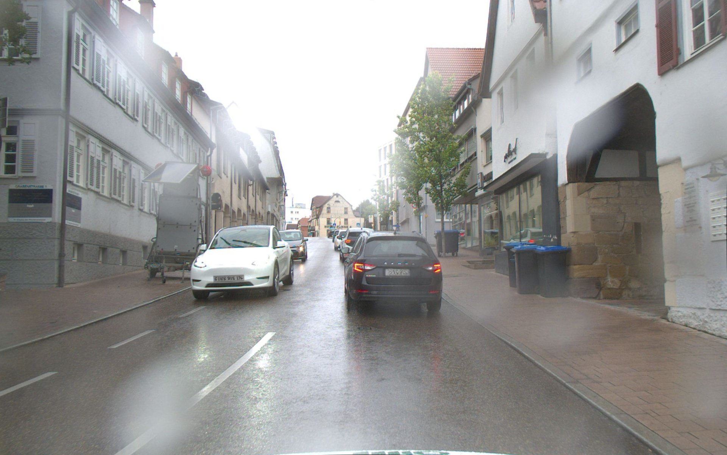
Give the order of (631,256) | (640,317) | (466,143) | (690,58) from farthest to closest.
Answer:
(466,143) > (631,256) > (640,317) > (690,58)

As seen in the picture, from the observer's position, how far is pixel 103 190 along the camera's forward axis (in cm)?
1898

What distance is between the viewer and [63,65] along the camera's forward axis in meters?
15.5

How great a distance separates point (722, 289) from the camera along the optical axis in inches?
324

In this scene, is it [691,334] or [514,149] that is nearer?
[691,334]

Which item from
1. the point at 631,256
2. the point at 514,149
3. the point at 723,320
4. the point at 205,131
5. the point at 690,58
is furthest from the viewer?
the point at 205,131

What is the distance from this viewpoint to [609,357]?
277 inches

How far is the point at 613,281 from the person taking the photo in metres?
13.2

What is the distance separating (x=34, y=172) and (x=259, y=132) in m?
59.8

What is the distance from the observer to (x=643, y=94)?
10878mm

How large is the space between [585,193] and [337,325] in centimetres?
668

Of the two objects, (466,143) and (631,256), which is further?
(466,143)

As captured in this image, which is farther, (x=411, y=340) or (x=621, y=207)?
(x=621, y=207)

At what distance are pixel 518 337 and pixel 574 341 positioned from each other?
822mm

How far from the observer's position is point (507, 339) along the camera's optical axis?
8618 millimetres

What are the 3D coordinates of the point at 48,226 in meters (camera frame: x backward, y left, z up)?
(-15.31, 8.03, -0.08)

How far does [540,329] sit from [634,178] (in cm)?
645

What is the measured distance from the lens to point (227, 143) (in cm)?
4012

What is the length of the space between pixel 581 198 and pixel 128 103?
50.9 ft

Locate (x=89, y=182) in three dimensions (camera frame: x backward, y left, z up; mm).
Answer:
(-17380, 7945, 1128)

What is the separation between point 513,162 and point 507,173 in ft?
1.53

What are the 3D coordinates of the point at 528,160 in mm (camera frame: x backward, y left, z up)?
(-15286, -3983, 1506)

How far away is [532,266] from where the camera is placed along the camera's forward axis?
13.9 m
